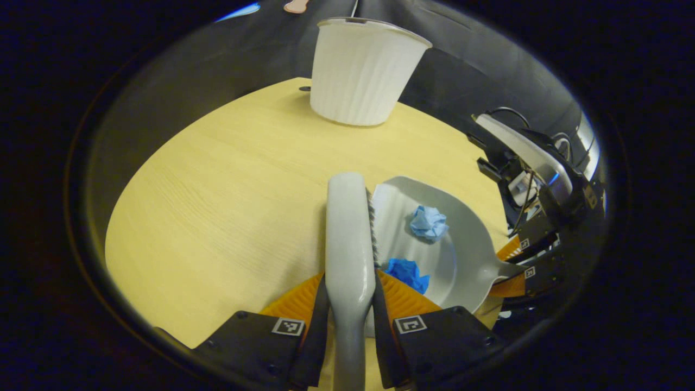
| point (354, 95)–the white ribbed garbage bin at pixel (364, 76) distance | 5.5 cm |
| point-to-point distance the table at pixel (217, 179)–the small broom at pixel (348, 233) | 24.4 cm |
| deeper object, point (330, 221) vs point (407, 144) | point (407, 144) |
